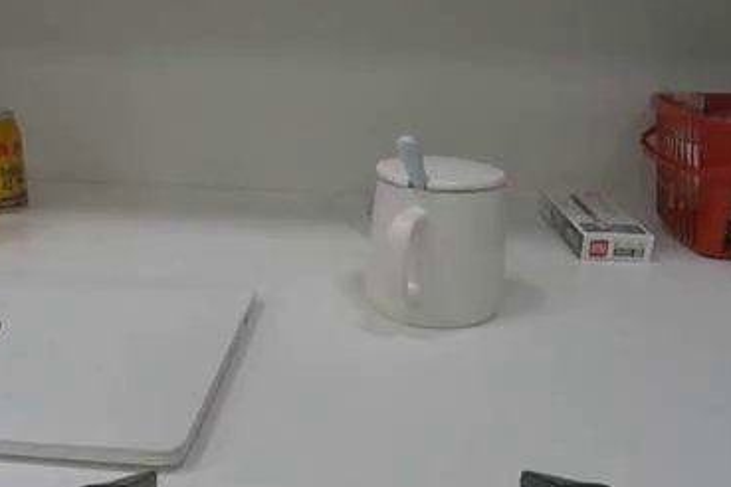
Question: Say which is nearer to the lens: the white mug or the small box located at (589, 222).
Answer: The white mug.

Question: Is the breadth of the white mug smaller than 10 cm? Write 1 for yes and 0 for no.
Answer: 1

Question: Judging from the image, how far is the small box located at (589, 222) from the white mug located at (436, 262)?
Answer: 23.4 cm.

